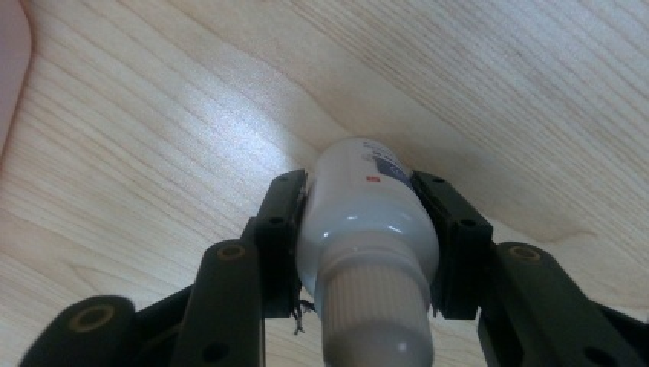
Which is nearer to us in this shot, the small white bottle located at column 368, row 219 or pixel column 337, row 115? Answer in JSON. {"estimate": "small white bottle located at column 368, row 219"}
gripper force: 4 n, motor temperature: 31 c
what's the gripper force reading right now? 4 n
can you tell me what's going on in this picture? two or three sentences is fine a dark two-jaw gripper is holding a small bottle with a ridged cap, seen from above. the surface below is pale with a visible grain and a bright patch of reflected light. part of something smooth and pinkish pokes in at the top left corner.
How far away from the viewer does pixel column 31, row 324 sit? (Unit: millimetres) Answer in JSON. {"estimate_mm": 150}
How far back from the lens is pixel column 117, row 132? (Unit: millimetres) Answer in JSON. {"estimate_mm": 114}
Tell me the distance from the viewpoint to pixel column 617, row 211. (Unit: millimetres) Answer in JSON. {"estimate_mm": 116}
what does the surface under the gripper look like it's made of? it looks like light wood or a wood-effect laminate.
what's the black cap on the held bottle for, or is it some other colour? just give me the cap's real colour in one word white
